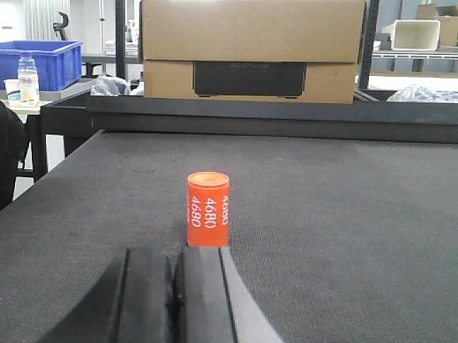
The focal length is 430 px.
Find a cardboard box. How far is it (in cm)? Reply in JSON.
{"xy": [273, 49], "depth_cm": 93.3}
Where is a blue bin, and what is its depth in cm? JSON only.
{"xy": [56, 58], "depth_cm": 154.9}
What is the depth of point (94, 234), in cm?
51.7
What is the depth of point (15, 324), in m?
0.36
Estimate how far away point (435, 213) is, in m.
0.57
